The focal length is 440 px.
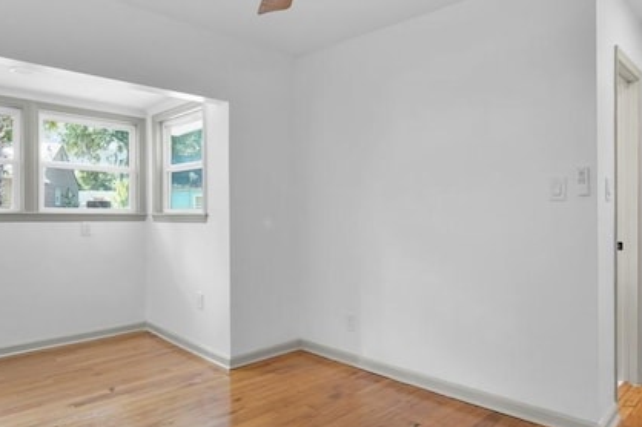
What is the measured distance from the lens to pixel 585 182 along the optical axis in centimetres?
237

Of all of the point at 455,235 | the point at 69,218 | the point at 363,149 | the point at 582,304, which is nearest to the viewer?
the point at 582,304

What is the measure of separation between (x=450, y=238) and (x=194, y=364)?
224 centimetres

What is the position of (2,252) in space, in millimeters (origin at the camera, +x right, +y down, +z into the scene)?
(-2784, 347, 3799)

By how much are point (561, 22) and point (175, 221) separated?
337 centimetres

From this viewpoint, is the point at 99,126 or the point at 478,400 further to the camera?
the point at 99,126

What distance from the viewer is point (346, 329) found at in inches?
140

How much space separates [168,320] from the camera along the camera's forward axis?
4.27 metres

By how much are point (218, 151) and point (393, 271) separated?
1.68m

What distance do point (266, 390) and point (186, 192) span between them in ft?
6.82

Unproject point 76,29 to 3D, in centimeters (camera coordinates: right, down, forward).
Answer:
(-147, -110, 267)

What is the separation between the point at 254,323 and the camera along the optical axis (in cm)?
360

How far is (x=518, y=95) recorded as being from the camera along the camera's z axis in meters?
2.64

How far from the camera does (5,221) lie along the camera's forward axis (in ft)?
12.6

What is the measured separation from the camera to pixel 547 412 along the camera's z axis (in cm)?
247

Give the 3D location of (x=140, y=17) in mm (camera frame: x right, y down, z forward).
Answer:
(-1201, -1294, 2967)

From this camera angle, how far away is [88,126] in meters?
4.43

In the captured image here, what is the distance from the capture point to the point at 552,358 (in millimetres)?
2466

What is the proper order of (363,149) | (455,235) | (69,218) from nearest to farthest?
(455,235) → (363,149) → (69,218)

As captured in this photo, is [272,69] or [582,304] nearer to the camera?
[582,304]

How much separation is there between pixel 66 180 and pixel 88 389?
7.17ft

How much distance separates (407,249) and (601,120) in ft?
4.51

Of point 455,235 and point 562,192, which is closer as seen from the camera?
point 562,192
